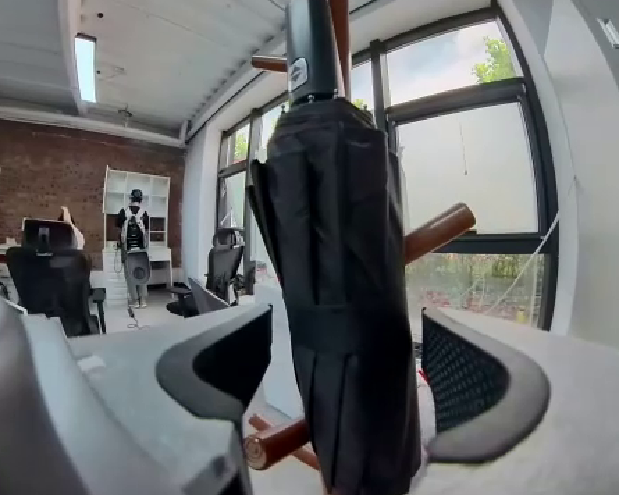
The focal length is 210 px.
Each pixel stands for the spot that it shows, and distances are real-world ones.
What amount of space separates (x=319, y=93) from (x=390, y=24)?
169.0cm

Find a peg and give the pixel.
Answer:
[270, 445]

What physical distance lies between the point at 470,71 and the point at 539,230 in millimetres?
994

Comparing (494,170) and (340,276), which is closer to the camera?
(340,276)

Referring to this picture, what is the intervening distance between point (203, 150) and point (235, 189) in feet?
2.61

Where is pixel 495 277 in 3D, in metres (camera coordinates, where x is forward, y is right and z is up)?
(0.855, 0.950, -0.201)

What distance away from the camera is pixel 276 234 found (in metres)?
0.09

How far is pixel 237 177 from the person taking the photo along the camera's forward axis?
2.64m

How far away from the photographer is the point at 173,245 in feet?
11.23

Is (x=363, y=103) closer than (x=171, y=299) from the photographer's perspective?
Yes

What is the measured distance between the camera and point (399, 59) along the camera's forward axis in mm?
1020

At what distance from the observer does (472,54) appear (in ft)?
2.27

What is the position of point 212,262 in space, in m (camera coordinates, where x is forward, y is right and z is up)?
(1.583, -0.735, -0.124)

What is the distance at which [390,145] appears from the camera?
3.698 feet

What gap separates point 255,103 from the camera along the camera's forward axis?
2.09 metres

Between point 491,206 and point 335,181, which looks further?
point 491,206

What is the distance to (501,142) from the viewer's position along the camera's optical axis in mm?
707

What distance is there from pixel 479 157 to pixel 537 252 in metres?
0.58
